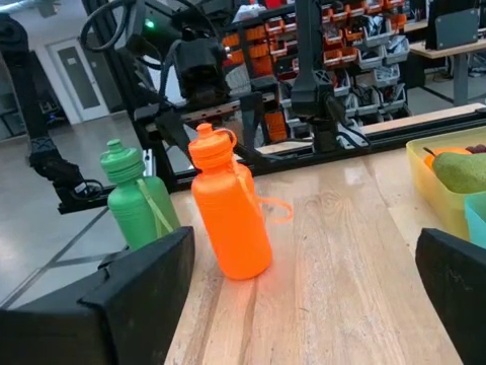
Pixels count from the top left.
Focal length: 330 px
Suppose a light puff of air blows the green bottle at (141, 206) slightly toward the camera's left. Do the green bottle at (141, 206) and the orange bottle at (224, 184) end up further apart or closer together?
Further apart.

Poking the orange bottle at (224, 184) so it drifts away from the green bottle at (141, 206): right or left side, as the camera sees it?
Left.

